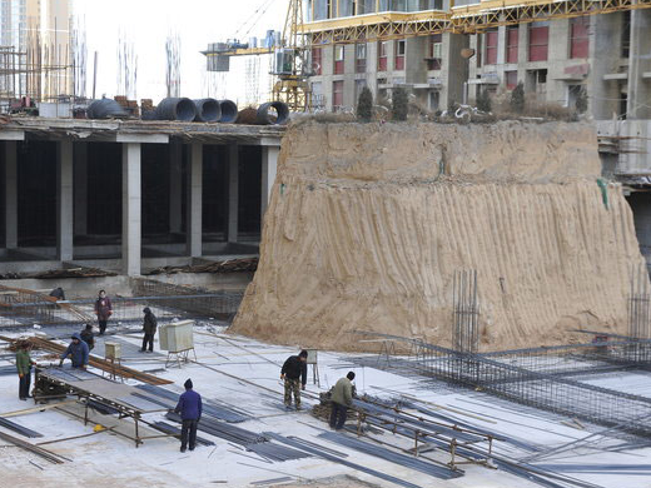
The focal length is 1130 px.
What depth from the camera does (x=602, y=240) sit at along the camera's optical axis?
2984 centimetres

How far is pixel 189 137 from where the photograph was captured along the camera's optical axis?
4246 centimetres

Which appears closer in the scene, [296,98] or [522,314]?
[522,314]

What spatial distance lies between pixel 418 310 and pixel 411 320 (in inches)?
12.1

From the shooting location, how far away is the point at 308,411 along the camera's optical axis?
2107cm

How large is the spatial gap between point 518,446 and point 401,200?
33.1ft

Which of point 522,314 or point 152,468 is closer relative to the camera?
point 152,468

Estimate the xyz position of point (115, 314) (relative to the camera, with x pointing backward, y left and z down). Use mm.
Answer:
(-33348, 6165, 2079)

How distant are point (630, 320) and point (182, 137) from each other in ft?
64.7

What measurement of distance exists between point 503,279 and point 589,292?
2.63m

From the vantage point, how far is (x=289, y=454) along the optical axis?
59.2 ft

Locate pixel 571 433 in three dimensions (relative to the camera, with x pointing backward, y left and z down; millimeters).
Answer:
(-19931, -4332, 3340)

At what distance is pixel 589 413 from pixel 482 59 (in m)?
43.0

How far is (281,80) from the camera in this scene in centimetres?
6920

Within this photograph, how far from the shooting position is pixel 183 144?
53.4m

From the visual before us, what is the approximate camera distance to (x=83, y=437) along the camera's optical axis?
1873 cm

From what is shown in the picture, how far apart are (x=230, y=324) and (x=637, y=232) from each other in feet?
92.2

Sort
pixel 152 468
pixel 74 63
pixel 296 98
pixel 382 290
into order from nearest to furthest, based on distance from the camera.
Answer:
pixel 152 468 → pixel 382 290 → pixel 74 63 → pixel 296 98

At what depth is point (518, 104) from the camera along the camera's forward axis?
31078 millimetres

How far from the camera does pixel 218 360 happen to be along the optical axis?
2562 centimetres

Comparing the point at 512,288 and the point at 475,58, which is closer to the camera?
the point at 512,288

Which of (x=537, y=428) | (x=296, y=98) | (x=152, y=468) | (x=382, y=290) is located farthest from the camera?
(x=296, y=98)

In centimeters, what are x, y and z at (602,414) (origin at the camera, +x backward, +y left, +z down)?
(-2127, -521, 321)
